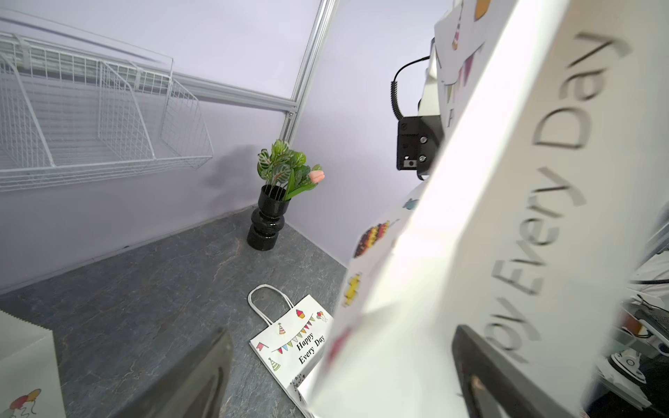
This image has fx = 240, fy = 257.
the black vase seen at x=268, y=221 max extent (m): 0.195
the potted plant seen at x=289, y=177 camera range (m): 0.679
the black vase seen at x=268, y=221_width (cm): 9.9
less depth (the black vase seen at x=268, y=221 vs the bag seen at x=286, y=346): bag
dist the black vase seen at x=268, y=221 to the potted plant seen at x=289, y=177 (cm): 14.2
